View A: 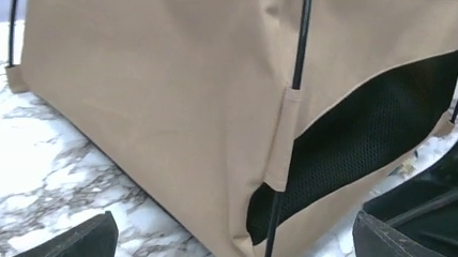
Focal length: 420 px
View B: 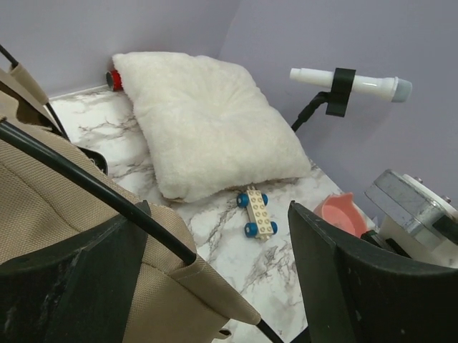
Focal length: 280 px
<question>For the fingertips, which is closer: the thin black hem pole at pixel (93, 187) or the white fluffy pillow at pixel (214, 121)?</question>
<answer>Given the thin black hem pole at pixel (93, 187) and the white fluffy pillow at pixel (214, 121), the closer one to the gripper is the thin black hem pole.</answer>
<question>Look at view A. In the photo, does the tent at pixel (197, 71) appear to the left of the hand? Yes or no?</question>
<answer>yes</answer>
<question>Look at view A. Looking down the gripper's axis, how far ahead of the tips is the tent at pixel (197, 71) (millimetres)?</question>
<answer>The along-axis distance from the fingertips to the tent at pixel (197, 71) works out to 199 mm.</answer>
